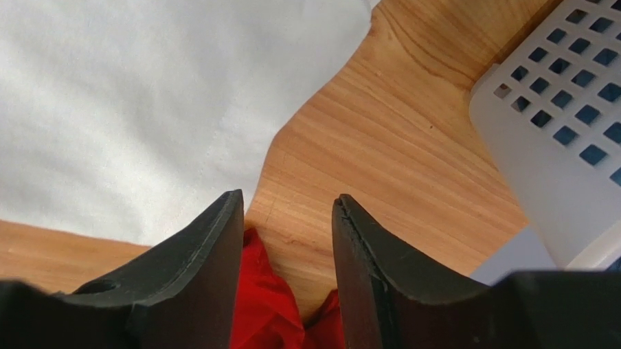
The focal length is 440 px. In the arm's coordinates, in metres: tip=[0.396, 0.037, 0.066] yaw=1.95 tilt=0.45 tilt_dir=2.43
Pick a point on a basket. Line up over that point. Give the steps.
Basket: pixel (604, 104)
Spot straight below the gripper: (246, 132)
Gap right in the image: about 0.115 m
Gap up in the image: about 0.020 m
Image right, in the arm's axes = (cos(yaw), sin(yaw)) = (cos(1.95), sin(1.95)) = (-0.370, 0.929)
Image up, in the arm's axes = (-sin(yaw), cos(yaw)) = (-0.929, -0.370)
Move = gap right * image right + gap up * image up = 0.115 * (-0.370, 0.929) + 0.020 * (-0.929, -0.370) = (-0.061, 0.099) m
New position = tip + move = (0.396, 0.037) + (-0.061, 0.099) = (0.335, 0.136) m
Distance to move = sqrt((-0.061)^2 + 0.099^2) = 0.116 m
Lined up before moving (within 0.02 m)? 0.116 >= 0.02, so no
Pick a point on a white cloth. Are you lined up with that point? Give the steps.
White cloth: pixel (97, 48)
Spot straight below the gripper: (246, 132)
Gap right in the image: about -0.046 m
Gap up in the image: about 0.044 m
Image right, in the arm's axes = (cos(yaw), sin(yaw)) = (cos(1.95), sin(1.95)) = (-0.370, 0.929)
Image up, in the arm's axes = (-sin(yaw), cos(yaw)) = (-0.929, -0.370)
Move = gap right * image right + gap up * image up = -0.046 * (-0.370, 0.929) + 0.044 * (-0.929, -0.370) = (-0.024, -0.059) m
New position = tip + move = (0.396, 0.037) + (-0.024, -0.059) = (0.372, -0.022) m
Distance to move = sqrt((-0.024)^2 + (-0.059)^2) = 0.064 m
Lined up (within 0.02 m)? 0.064 >= 0.02, so no
